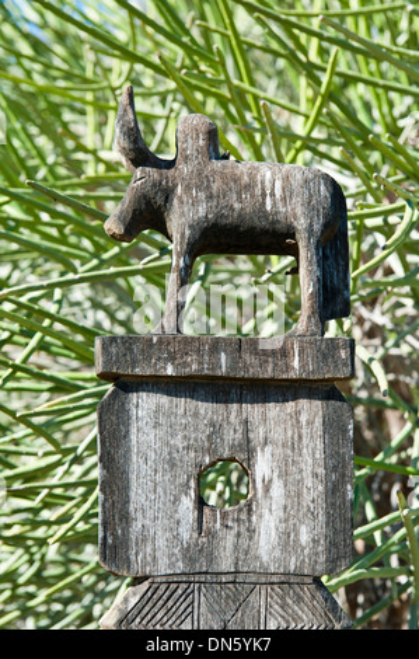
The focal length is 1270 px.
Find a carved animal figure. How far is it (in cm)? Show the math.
Position in the image: (234, 213)
Endpoints: (117, 149), (346, 269)
Apparent span = sqrt((346 - 117)**2 + (269 - 149)**2) = 259 px
Real span ~ 25.5 cm
Depth = focal length * real span / apparent span = 1270 * 25.5 / 259 = 125.0 cm
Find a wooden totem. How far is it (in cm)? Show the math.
Position in the image: (226, 403)
Endpoints: (213, 125), (226, 626)
Apparent span = sqrt((226 - 213)**2 + (626 - 125)**2) = 501 px
Real span ~ 48.5 cm
Depth = focal length * real span / apparent span = 1270 * 48.5 / 501 = 122.9 cm
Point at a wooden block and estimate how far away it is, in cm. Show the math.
Position in the image: (224, 358)
Endpoints: (95, 355), (353, 358)
Apparent span = sqrt((353 - 95)**2 + (358 - 355)**2) = 258 px
Real span ~ 24.5 cm
Depth = focal length * real span / apparent span = 1270 * 24.5 / 258 = 120.6 cm
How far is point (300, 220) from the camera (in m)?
1.243
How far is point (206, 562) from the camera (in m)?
1.219
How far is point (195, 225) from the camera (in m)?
1.237
